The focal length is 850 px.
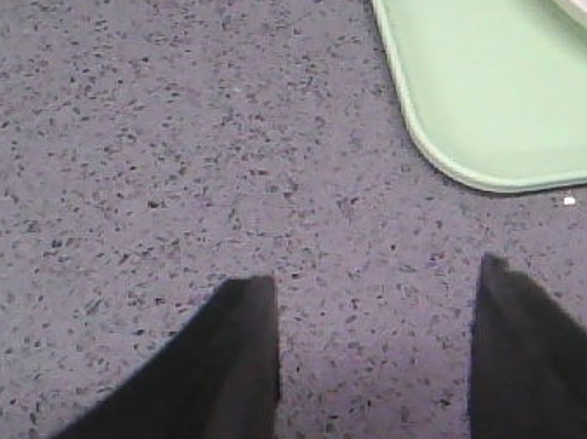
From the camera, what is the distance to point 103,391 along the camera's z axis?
26.2 cm

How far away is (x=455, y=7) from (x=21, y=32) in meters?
0.17

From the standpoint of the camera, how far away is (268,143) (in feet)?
1.00

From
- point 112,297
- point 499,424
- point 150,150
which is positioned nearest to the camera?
point 499,424

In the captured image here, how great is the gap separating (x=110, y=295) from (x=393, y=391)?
0.09m

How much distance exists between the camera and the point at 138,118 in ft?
1.00

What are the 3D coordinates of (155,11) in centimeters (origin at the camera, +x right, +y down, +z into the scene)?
(-5.3, -8.0, 32.8)

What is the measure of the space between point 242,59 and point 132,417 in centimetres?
25.0

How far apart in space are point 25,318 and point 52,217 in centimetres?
3.4

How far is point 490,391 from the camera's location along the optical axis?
108mm

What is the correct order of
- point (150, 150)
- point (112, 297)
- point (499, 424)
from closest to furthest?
point (499, 424) < point (112, 297) < point (150, 150)

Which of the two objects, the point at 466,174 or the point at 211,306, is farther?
the point at 466,174

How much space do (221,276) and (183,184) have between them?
3.6 centimetres

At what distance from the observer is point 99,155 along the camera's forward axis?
29.8 centimetres

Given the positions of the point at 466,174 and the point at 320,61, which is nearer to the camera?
the point at 466,174

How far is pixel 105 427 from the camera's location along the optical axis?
0.08 m

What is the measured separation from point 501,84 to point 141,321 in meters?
0.16

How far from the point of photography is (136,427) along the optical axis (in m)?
0.08

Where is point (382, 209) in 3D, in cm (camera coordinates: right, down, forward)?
(3.1, -0.3, 29.4)

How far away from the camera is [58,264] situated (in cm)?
27.9

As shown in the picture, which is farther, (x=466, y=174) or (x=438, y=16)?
(x=438, y=16)

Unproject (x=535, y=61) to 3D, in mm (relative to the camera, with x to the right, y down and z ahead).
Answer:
(95, -62, 324)

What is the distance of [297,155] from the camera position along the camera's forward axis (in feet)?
0.99
